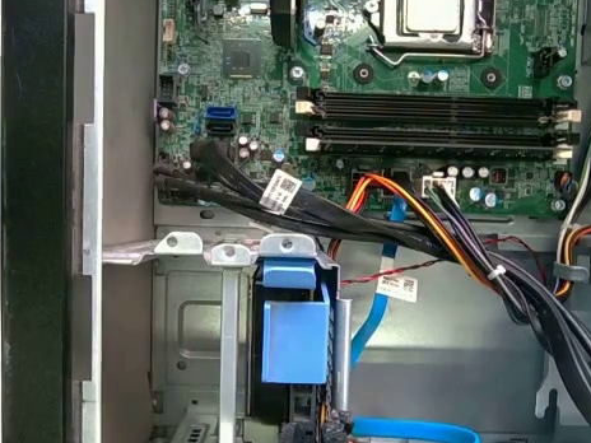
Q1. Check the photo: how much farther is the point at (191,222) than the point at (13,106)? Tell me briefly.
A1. The point at (191,222) is farther by 16.3 centimeters.

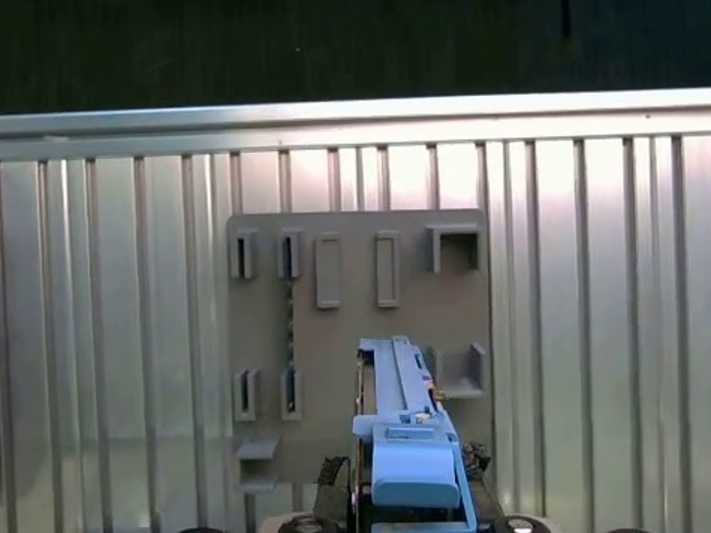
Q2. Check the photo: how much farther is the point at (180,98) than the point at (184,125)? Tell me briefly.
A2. The point at (180,98) is farther by 80.4 centimeters.

